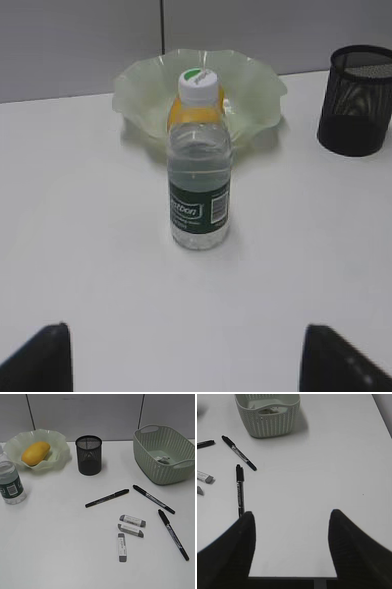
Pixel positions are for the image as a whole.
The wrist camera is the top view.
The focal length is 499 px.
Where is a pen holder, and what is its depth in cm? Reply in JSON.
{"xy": [362, 100], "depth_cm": 55.6}
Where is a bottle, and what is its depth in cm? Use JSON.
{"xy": [201, 173], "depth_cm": 42.9}
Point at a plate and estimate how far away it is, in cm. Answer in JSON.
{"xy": [144, 92], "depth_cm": 65.8}
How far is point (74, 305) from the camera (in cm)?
45.1
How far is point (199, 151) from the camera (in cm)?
41.8
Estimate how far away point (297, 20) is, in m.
0.691
